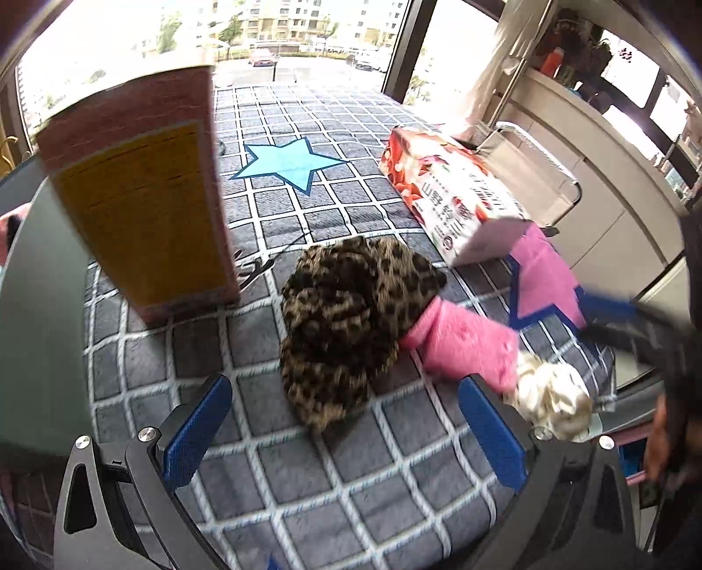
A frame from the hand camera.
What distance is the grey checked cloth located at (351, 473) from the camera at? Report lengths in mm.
130 mm

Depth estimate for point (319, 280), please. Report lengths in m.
0.138 m

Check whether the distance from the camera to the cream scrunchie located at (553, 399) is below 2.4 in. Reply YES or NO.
NO

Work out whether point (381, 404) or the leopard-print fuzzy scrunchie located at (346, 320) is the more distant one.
point (381, 404)

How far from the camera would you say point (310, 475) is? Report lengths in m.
0.125 m

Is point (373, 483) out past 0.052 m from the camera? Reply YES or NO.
YES

